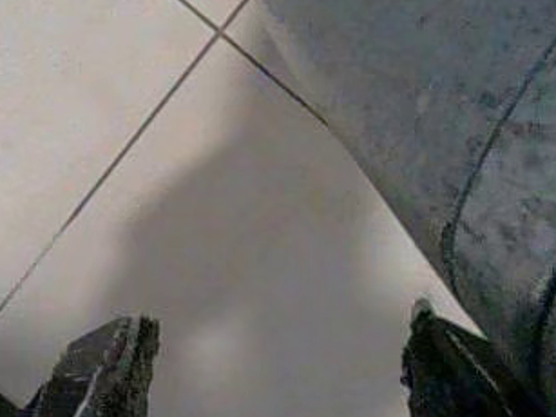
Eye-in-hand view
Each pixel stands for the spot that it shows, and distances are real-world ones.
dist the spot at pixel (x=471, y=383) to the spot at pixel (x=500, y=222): 1.9 cm
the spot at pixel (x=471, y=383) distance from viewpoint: 8.6 cm
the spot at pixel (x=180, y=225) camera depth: 65.0 cm
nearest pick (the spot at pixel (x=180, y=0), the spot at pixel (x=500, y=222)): the spot at pixel (x=500, y=222)
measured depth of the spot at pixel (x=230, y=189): 64.4 cm
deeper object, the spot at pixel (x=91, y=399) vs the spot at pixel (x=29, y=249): the spot at pixel (x=29, y=249)
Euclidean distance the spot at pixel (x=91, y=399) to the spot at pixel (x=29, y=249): 59.9 cm
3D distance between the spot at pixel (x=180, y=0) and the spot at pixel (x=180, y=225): 19.1 cm
